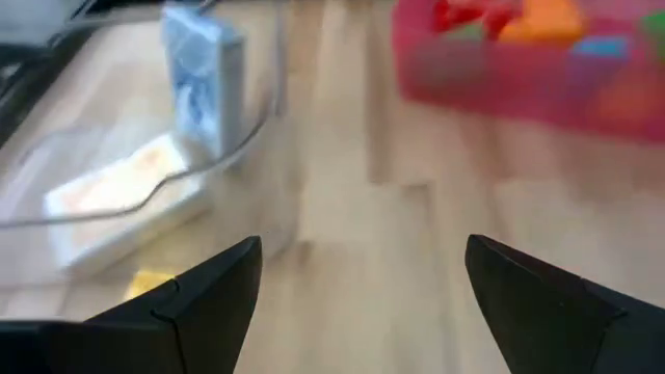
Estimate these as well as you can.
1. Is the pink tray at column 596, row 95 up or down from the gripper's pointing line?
up
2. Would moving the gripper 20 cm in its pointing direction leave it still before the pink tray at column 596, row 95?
no
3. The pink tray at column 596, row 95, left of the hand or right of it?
right
